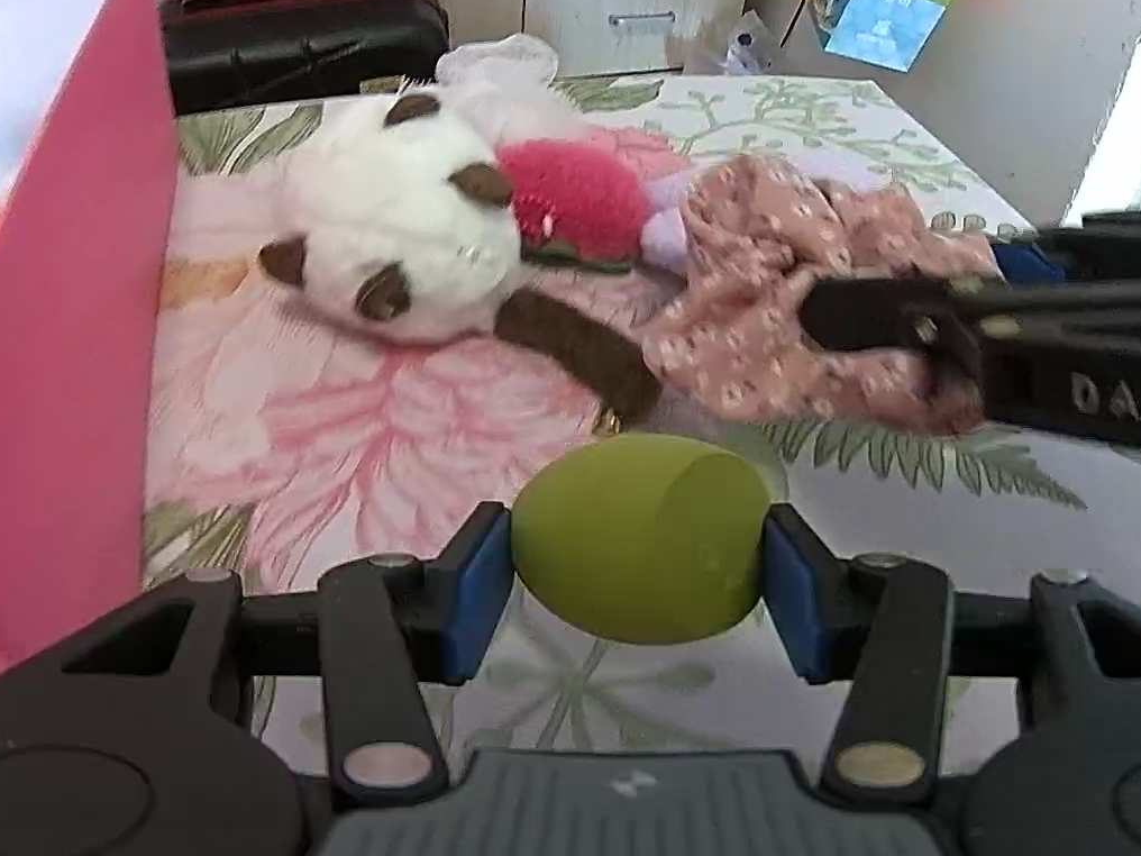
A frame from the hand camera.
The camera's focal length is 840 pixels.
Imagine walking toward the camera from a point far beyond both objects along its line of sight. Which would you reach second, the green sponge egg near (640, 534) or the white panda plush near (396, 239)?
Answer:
The green sponge egg.
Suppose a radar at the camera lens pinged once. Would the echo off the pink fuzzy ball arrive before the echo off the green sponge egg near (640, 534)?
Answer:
No.
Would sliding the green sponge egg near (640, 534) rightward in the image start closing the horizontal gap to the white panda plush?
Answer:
No.
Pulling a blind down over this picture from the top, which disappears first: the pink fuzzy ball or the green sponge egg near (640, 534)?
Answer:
The pink fuzzy ball.
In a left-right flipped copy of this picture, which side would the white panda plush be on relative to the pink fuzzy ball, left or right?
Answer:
Right.
